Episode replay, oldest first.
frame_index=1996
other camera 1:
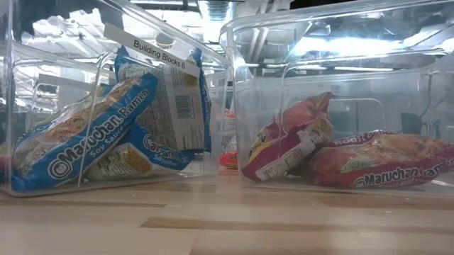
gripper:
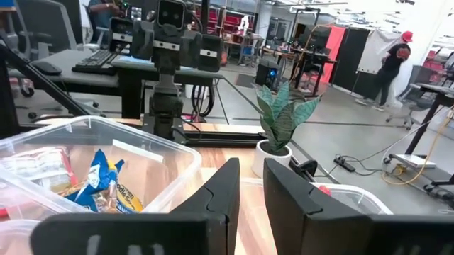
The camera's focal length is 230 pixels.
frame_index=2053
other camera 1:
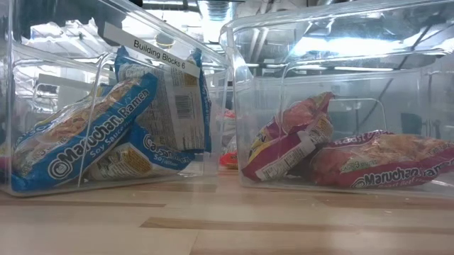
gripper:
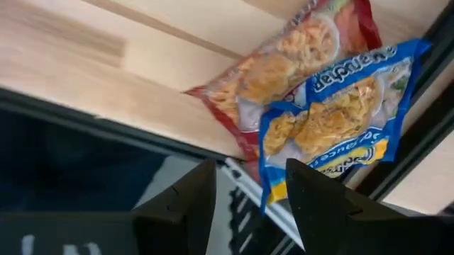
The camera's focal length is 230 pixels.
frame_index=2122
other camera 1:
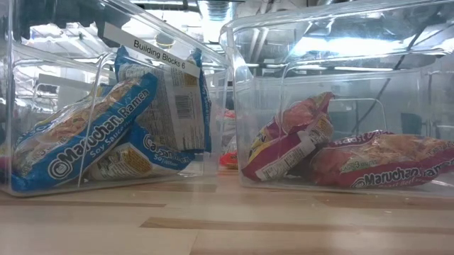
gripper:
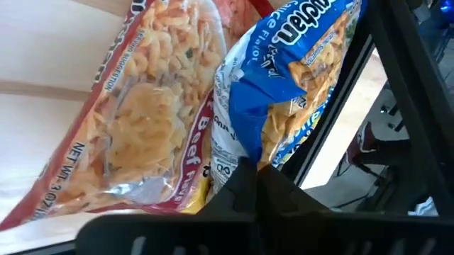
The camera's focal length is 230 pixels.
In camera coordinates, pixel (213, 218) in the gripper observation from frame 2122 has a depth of 0.04 m.
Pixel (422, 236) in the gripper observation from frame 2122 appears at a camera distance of 0.03 m.
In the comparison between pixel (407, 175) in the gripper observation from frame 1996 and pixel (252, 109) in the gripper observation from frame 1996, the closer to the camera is pixel (407, 175) in the gripper observation from frame 1996.
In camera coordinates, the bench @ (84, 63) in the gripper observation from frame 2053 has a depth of 0.19 m.
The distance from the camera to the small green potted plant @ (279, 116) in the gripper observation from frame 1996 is 0.53 m.
